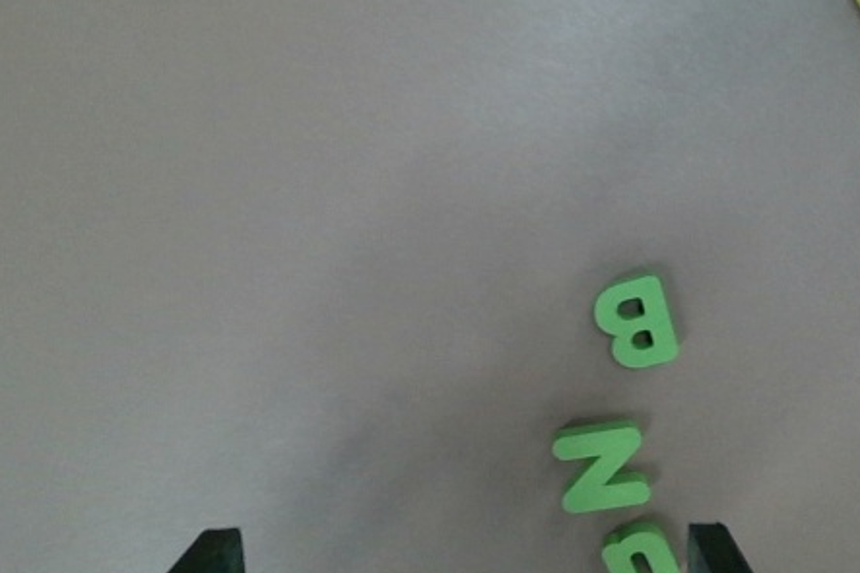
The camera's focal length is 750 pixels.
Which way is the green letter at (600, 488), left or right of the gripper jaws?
It's right for the green letter at (600, 488).
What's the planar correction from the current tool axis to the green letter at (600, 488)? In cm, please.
Move 4.2 centimetres right and 3.4 centimetres down.
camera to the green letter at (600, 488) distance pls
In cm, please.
I'd estimate 27.3 centimetres.
